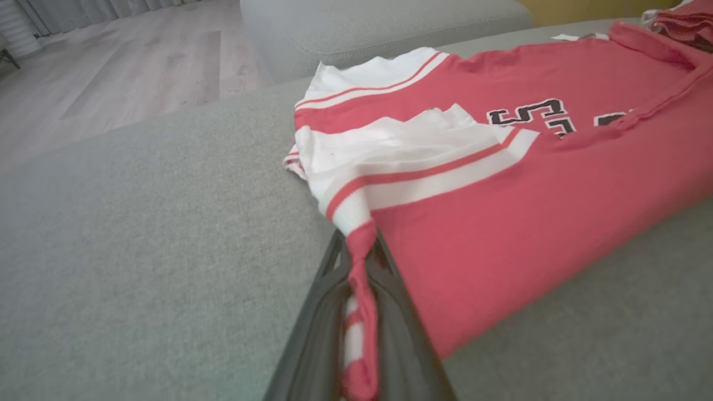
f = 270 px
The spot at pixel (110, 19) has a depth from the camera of 98.6 in.
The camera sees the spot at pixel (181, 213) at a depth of 6.8 in.
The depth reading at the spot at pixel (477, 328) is 4.1 in.
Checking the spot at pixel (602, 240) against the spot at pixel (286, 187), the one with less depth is the spot at pixel (602, 240).
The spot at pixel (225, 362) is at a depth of 4.6 in.
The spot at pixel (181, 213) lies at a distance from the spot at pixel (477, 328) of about 7.1 in.
